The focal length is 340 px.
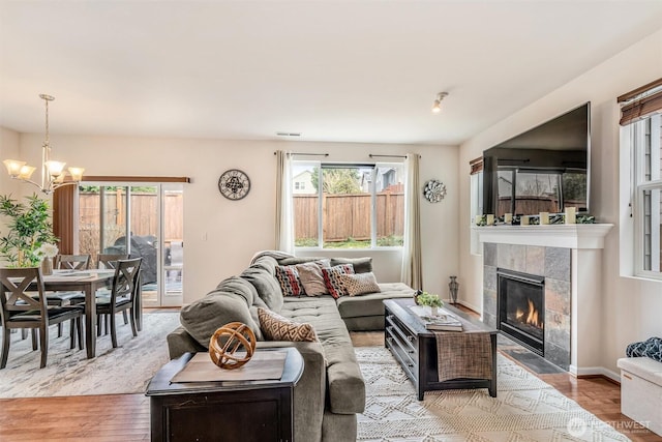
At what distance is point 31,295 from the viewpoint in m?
3.17

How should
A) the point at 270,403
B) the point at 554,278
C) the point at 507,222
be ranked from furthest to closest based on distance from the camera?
1. the point at 507,222
2. the point at 554,278
3. the point at 270,403

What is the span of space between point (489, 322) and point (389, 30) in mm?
3556

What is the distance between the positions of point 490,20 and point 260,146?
12.8 ft

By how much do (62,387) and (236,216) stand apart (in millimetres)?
3105

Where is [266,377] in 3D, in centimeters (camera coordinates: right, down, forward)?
(-26, 63, 137)

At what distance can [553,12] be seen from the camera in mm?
2189

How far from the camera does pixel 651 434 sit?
2084 mm

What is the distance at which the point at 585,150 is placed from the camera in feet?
9.59

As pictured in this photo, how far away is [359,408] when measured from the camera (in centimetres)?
184

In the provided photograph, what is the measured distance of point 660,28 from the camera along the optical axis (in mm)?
2410

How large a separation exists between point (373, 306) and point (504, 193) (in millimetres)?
2046

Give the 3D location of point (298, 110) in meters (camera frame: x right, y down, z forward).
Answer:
(-0.38, -1.31, 4.05)

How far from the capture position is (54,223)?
511cm

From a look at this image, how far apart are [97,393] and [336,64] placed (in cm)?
326

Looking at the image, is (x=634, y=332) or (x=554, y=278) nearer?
(x=634, y=332)

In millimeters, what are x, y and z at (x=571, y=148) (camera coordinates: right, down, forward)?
(2160, -650, 3076)

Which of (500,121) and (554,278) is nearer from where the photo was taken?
(554,278)

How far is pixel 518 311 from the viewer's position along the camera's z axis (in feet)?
12.4

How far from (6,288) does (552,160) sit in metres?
5.17

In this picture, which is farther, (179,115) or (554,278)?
(179,115)

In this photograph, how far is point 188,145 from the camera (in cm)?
539

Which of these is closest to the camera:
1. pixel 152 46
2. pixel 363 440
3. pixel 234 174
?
pixel 363 440
